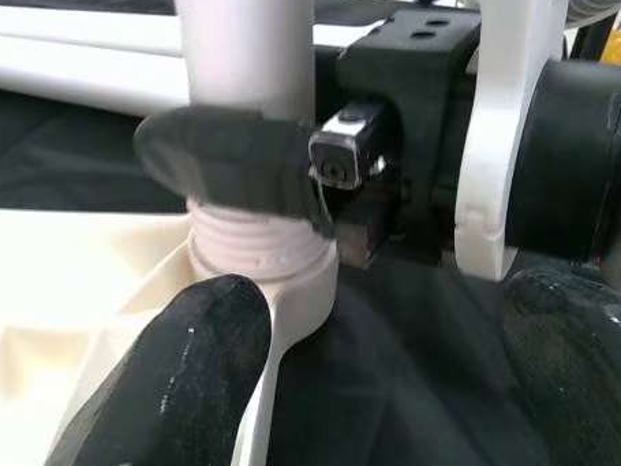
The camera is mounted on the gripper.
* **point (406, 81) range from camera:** 11.8 cm.
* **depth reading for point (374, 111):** 12.0 cm.
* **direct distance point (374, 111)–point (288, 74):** 4.0 cm.
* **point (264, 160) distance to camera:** 13.7 cm.
